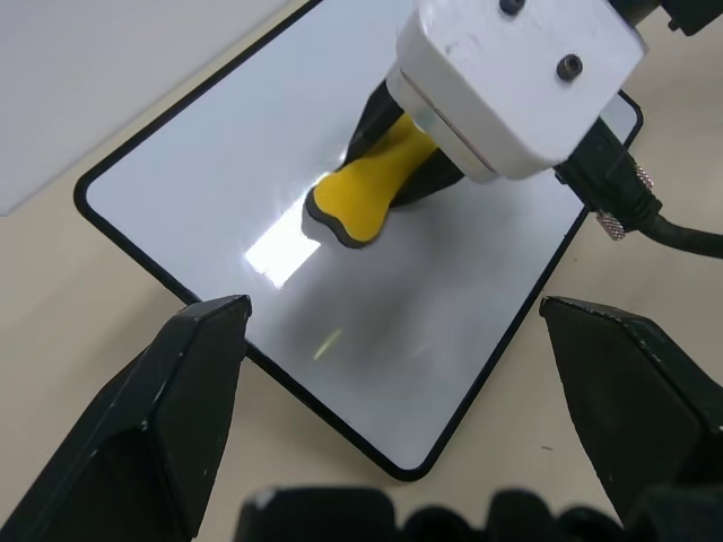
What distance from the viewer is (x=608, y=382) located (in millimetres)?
79

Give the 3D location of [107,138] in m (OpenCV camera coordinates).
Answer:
(-0.179, -0.095, 0.311)

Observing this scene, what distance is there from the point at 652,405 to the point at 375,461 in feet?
0.438

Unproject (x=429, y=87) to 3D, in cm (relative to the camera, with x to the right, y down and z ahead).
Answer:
(1.6, -4.3, 10.4)

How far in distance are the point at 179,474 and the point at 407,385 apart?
13.7 centimetres

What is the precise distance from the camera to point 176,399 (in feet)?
0.212

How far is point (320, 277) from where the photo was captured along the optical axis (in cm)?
18.9

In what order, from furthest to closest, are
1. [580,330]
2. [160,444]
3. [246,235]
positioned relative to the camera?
[246,235]
[580,330]
[160,444]

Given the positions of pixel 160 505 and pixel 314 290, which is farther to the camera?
pixel 314 290

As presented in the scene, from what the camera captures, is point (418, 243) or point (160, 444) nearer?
point (160, 444)

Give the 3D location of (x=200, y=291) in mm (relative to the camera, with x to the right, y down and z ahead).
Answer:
(-61, 7, 170)

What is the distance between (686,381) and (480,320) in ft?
0.473

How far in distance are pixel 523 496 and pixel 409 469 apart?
140 mm

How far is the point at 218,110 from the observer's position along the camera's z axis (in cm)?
19.1

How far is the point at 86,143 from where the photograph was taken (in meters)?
0.306

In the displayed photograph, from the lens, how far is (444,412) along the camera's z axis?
0.636ft

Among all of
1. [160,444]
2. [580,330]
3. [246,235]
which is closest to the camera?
[160,444]

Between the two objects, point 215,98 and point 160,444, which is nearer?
point 160,444

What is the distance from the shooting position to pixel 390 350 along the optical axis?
193mm

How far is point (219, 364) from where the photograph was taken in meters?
0.083

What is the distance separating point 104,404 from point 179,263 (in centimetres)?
11.5

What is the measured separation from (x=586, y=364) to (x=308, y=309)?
118 millimetres

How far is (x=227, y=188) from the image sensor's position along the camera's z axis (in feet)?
0.601
